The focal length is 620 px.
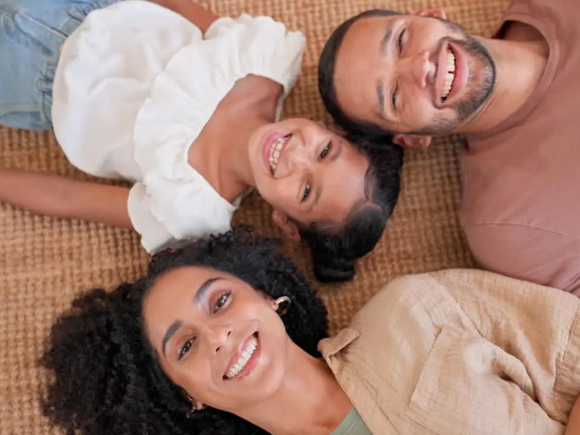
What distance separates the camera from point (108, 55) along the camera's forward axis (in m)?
1.16

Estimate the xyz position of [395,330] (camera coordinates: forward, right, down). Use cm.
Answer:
(98, 17, 18)

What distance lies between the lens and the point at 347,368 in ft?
3.27

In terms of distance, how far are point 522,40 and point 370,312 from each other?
1.82ft

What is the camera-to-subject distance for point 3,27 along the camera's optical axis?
1147mm

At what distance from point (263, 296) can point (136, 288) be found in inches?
9.0

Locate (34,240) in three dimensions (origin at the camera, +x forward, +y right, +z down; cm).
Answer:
(122, -49, 4)

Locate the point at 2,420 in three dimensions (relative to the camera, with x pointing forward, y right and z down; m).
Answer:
(1.15, -0.51, 0.36)

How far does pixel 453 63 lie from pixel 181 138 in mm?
489

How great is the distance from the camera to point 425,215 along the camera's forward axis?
3.99 ft

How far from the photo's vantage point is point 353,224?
106 centimetres

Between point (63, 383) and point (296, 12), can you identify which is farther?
point (296, 12)

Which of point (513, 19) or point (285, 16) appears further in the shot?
point (285, 16)

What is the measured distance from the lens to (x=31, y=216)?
48.3 inches

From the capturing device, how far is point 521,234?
99 cm

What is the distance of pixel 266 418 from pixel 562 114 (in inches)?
26.9

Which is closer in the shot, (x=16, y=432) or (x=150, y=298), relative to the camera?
(x=150, y=298)

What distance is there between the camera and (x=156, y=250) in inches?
44.8

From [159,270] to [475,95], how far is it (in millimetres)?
587

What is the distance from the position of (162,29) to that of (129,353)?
60cm

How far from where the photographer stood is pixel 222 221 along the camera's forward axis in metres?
1.14
